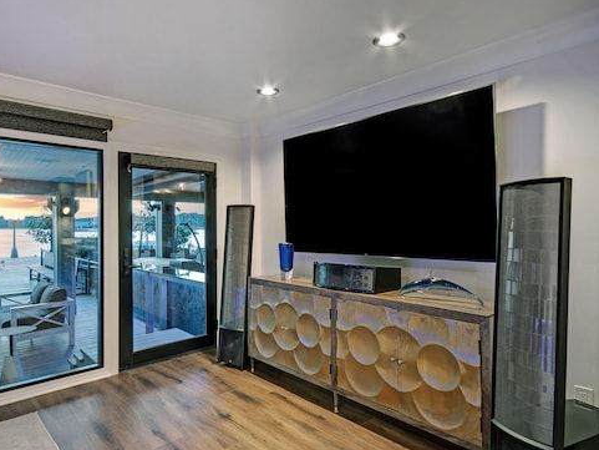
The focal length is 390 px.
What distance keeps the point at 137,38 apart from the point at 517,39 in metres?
2.20

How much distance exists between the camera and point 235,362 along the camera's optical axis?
3528mm

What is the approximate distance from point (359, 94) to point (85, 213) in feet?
8.31

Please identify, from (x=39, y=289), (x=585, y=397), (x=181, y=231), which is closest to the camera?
(x=585, y=397)

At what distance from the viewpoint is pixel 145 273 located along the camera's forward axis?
12.0ft

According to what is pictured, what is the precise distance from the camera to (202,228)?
4.04 meters

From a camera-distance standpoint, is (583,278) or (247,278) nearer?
(583,278)

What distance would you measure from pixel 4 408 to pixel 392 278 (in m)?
2.95

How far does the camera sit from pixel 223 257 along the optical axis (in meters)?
4.00

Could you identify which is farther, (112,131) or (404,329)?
(112,131)

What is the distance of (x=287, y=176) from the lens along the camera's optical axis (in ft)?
11.5

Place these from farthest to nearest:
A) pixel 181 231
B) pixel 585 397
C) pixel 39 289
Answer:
pixel 181 231, pixel 39 289, pixel 585 397

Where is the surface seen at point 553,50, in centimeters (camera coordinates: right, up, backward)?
(143, 98, -223)

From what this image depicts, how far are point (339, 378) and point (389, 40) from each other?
2.20 m

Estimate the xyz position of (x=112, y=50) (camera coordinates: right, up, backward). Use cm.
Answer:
(-115, 107, -232)

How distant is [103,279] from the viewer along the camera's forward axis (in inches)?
131

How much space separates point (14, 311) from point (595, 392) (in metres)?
3.90

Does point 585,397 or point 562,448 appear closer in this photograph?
point 562,448

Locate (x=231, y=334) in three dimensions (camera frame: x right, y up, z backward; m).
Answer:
(-0.64, -1.01, -3.58)

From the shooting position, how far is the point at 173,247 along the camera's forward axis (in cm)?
386

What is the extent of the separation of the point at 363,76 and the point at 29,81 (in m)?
2.47

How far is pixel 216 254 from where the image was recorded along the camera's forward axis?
4.10m

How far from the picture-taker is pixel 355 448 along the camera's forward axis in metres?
2.34
